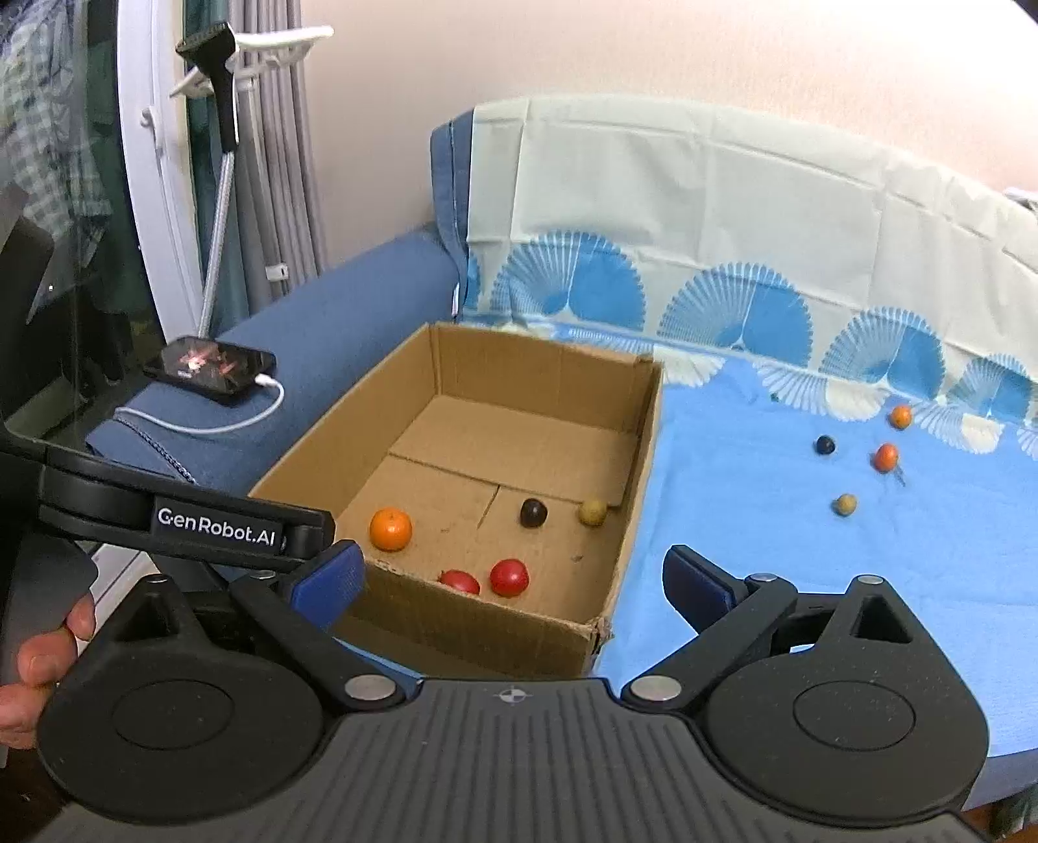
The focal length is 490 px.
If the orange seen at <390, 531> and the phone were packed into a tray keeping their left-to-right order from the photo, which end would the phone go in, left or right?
left
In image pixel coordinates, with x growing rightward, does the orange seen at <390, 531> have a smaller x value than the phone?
no
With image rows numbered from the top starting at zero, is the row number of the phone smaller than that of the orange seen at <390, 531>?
yes
